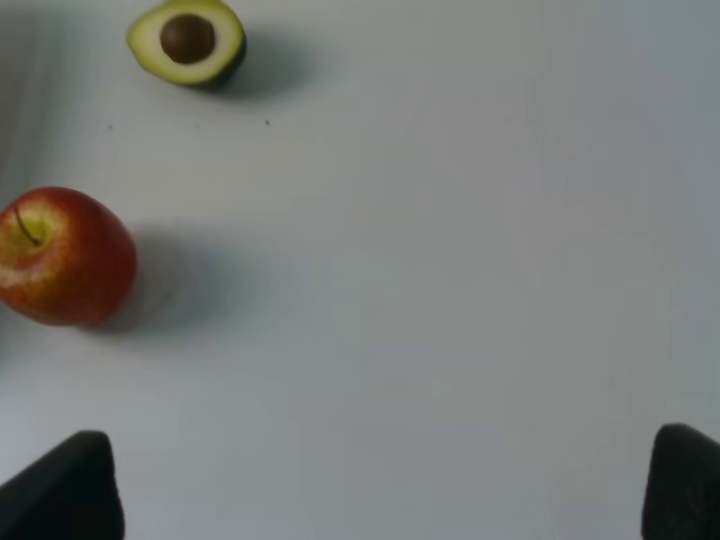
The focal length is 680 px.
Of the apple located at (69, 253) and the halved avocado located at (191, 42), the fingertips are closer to the apple.
